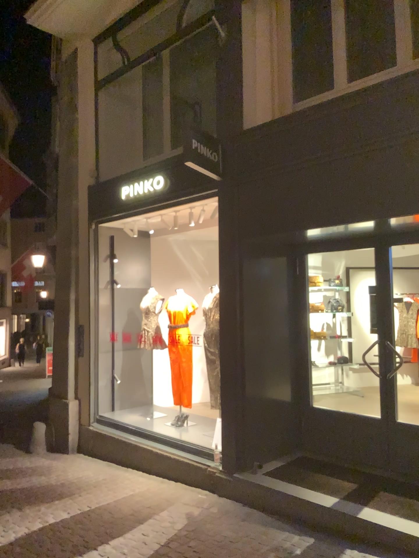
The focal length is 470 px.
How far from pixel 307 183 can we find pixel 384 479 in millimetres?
2727

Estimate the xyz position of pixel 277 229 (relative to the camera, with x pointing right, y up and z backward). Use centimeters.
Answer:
(63, 40, -428)

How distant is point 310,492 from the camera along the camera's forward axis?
390 centimetres

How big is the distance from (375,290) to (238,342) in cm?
141

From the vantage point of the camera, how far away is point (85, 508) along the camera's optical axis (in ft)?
14.3

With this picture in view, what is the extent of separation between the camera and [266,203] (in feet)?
14.3

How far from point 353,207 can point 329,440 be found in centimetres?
248

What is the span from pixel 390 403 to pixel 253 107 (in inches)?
126

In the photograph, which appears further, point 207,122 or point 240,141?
point 207,122

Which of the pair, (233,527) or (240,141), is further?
(240,141)

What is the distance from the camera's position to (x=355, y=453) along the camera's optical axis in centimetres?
459

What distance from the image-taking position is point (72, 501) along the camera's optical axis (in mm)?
4543

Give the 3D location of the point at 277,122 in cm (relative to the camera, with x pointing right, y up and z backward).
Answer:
(62, 137, -425)

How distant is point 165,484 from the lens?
16.1 ft

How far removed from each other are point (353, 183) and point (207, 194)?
1558 millimetres

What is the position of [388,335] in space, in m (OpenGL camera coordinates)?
(1.72, -0.60, -4.49)

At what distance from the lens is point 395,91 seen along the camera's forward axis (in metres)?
3.51

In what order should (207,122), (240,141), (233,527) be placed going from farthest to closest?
(207,122) → (240,141) → (233,527)

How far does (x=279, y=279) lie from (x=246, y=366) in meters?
1.00

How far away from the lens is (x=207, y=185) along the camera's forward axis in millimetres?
4781

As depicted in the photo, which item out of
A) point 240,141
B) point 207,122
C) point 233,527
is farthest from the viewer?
point 207,122

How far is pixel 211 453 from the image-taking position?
4.81 m

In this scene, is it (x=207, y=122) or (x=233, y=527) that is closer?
(x=233, y=527)
